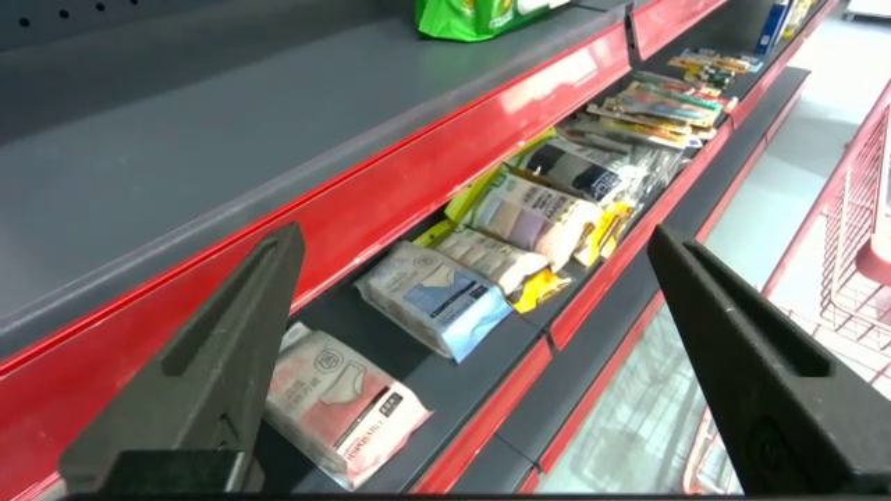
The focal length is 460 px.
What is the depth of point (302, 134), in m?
0.221
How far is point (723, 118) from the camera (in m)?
1.130
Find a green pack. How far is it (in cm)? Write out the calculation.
Location: (465, 21)
Edge pixels: (416, 20), (531, 20)
Size in the image = 531 - 416 = 115 px
True size ~ 8.7 cm
Distance = focal length * true size / size in the image = 460 * 8.7 / 115 = 34.8 cm
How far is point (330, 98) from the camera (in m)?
0.253
